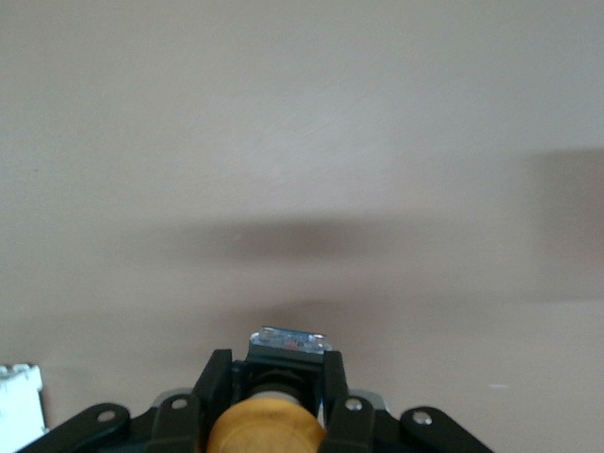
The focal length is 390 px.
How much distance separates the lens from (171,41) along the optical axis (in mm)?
272

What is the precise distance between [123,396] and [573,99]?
0.40 m

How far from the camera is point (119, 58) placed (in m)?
0.27

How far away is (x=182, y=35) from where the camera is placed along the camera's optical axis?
27.1 cm

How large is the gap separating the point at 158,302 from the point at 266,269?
85 mm

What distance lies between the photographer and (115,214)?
0.934ft

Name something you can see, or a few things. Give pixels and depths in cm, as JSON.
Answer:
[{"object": "yellow button", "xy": [261, 439], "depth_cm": 11.6}]

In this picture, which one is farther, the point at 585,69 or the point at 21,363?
the point at 21,363

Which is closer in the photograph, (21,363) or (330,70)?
(330,70)

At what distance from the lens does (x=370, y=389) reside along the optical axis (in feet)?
0.97

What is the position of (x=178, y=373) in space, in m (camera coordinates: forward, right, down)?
(0.297, -0.094, 0.113)

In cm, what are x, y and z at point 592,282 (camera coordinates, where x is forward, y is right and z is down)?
(28.6, 21.6, 4.2)

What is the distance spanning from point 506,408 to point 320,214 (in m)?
0.21

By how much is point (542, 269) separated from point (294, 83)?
226 millimetres

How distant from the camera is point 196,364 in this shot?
0.30 m

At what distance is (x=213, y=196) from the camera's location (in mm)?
282

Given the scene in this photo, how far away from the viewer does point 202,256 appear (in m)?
0.29
